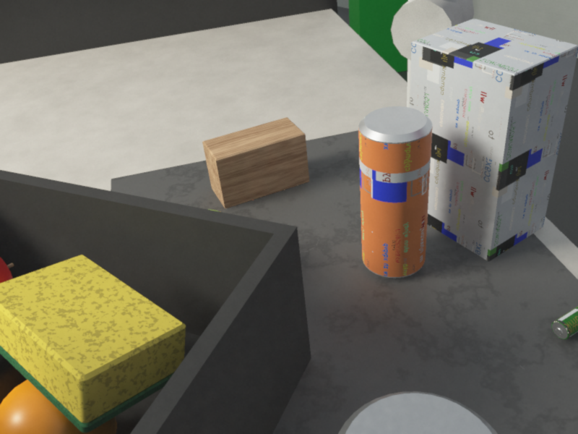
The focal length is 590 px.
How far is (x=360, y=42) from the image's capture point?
0.941m

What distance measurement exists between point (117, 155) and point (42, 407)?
0.428m

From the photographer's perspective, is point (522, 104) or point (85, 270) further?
point (522, 104)

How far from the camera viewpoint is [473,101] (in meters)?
0.436

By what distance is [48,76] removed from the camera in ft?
3.114

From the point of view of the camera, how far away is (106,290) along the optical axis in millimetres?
362

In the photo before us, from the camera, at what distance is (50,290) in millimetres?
356

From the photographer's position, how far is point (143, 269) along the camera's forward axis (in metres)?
0.433

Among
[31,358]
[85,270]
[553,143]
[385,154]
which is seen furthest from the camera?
[553,143]

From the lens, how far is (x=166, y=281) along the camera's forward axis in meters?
0.429

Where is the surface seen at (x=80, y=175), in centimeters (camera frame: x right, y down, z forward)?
(-24.0, -4.8, 67.9)

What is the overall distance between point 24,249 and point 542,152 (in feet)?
1.395

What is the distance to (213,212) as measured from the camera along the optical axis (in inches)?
14.94

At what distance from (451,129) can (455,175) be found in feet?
0.131

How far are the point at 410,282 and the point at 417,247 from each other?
0.032m

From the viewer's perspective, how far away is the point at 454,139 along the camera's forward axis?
46.8 centimetres

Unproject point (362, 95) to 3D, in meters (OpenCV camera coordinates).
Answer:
(0.097, -0.162, 0.782)

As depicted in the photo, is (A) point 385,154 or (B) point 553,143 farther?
(B) point 553,143

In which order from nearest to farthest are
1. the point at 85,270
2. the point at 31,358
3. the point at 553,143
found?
the point at 31,358
the point at 85,270
the point at 553,143

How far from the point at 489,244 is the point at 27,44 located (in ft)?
2.858

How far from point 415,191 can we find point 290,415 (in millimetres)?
183

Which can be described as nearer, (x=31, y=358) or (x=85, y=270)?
(x=31, y=358)

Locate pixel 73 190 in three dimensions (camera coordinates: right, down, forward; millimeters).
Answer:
(-153, -19, 418)
